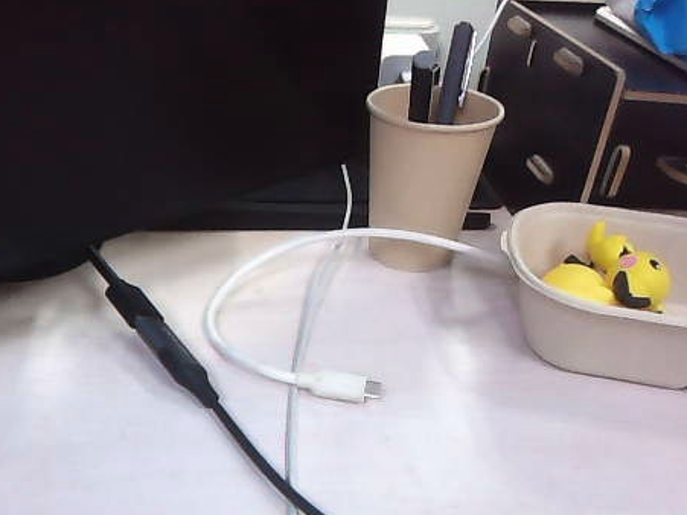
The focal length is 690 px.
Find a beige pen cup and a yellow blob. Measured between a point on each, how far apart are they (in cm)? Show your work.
Beige pen cup: pixel (430, 153), depth ≈ 36.2 cm
Yellow blob: pixel (579, 284), depth ≈ 33.4 cm
Gap across the image ≈ 9.7 cm
Depth gap = 36.2 − 33.4 = 2.8 cm
Distance = √(gap across the image² + depth gap²) = √(9.7² + 2.8²) = 10.1 cm
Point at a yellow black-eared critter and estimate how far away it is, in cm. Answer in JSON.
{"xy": [631, 271], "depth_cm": 33.3}
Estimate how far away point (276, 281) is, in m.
0.396
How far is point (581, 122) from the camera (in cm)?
38.1
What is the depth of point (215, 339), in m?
0.342
